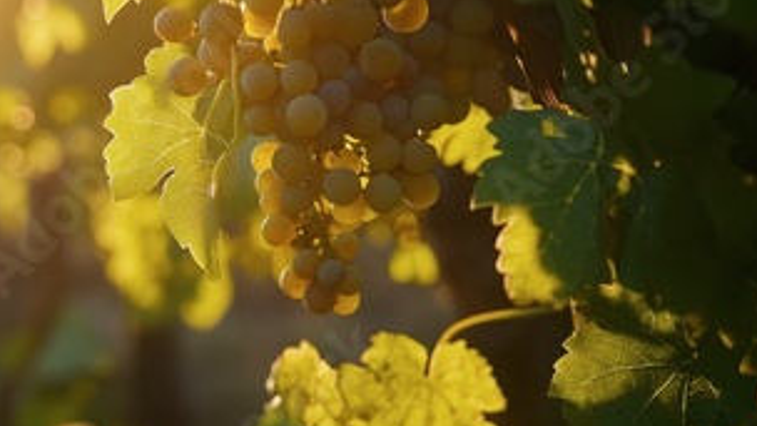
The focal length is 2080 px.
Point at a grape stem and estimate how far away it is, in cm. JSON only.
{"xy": [484, 320], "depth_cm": 99.0}
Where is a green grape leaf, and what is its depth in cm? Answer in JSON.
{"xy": [168, 155], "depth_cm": 90.9}
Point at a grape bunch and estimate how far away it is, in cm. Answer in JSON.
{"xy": [339, 68], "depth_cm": 84.7}
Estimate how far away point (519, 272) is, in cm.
78.9
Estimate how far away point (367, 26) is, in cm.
84.1
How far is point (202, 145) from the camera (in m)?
0.902
